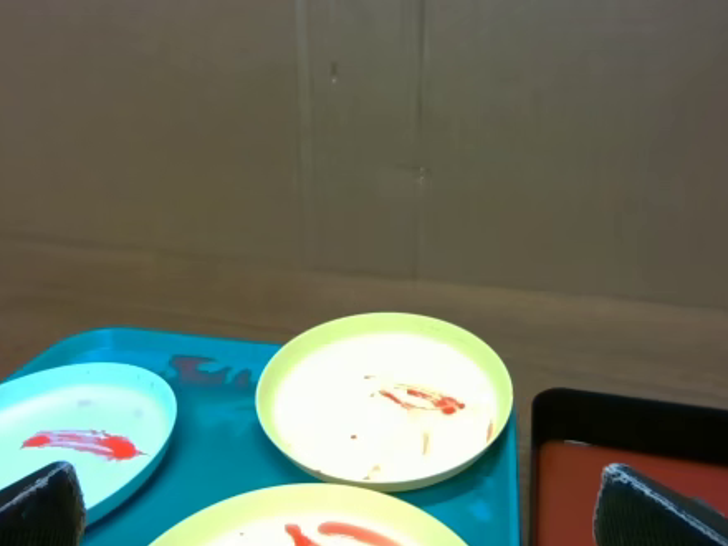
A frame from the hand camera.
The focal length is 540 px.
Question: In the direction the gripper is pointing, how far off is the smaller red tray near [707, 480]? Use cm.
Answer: Approx. 18.4cm.

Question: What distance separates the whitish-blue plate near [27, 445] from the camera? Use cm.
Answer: Approx. 39.1cm.

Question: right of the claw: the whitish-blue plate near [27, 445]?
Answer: No.

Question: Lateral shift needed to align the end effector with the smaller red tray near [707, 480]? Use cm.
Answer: Right by 23.0cm.

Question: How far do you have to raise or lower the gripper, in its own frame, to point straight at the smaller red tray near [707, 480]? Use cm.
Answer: Down by 17.1cm.

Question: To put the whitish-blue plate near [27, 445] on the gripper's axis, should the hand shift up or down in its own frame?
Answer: Down.

